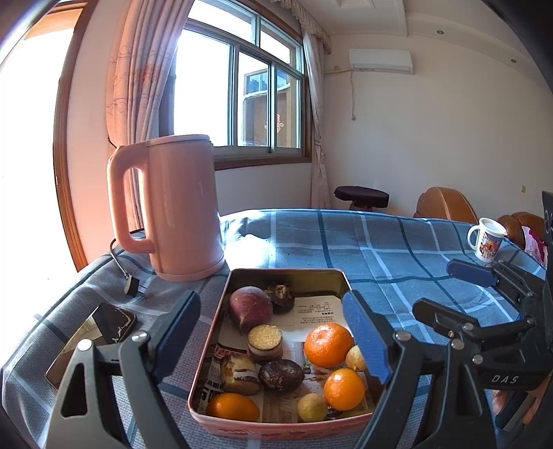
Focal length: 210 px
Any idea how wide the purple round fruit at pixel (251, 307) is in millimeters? 47 millimeters.
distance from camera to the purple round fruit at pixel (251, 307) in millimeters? 206 millimeters.
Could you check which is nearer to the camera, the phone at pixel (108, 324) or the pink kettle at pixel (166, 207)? The phone.
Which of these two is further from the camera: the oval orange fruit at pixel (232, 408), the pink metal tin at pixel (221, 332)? The pink metal tin.
